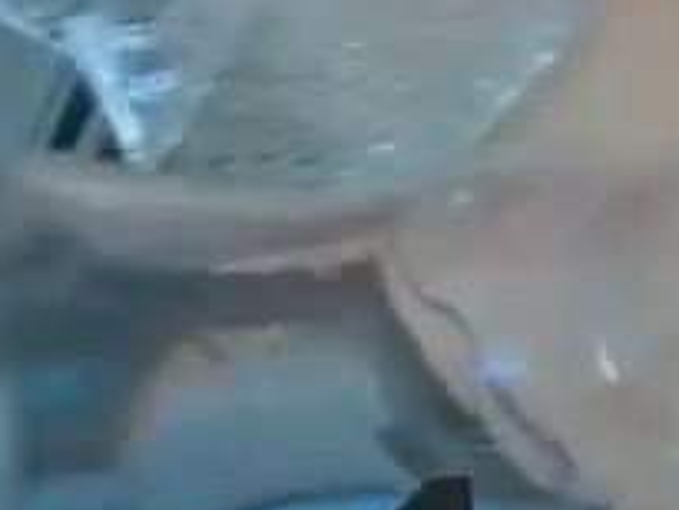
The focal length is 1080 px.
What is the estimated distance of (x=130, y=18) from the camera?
16.3 cm

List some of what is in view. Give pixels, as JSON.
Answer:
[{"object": "clear flared vase", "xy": [637, 332]}]

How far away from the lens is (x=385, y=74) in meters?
0.186

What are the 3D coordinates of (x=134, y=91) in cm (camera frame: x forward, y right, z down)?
(17.0, -3.0, -2.4)

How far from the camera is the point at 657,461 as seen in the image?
0.637 ft

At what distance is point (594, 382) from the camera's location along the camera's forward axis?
0.662 feet

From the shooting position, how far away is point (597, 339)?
0.659 ft

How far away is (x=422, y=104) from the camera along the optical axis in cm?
19.5

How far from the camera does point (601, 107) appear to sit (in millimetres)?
201

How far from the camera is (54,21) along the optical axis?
0.163m
